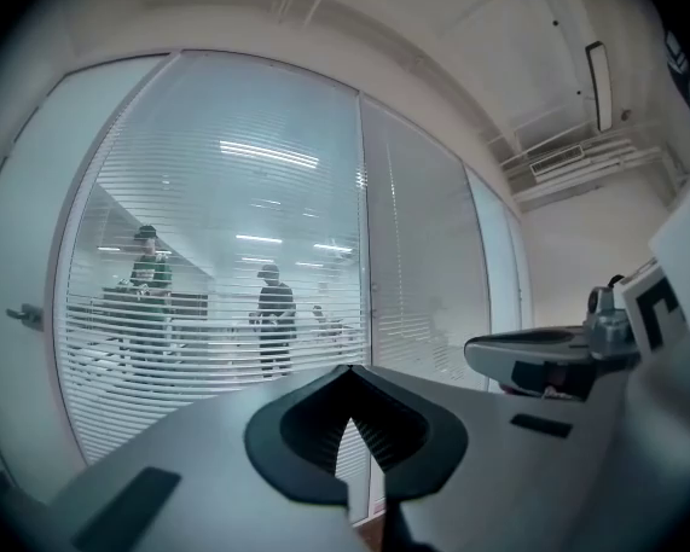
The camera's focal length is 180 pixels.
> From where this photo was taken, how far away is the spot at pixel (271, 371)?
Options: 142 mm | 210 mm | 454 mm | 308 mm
454 mm
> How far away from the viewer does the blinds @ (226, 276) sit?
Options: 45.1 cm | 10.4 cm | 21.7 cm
45.1 cm
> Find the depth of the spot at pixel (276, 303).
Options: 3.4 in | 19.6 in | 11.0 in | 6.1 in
19.6 in
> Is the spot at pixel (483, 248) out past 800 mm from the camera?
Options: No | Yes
Yes
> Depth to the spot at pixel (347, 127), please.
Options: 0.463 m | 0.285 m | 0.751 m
0.751 m
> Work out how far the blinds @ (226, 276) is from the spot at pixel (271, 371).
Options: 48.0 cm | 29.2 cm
29.2 cm
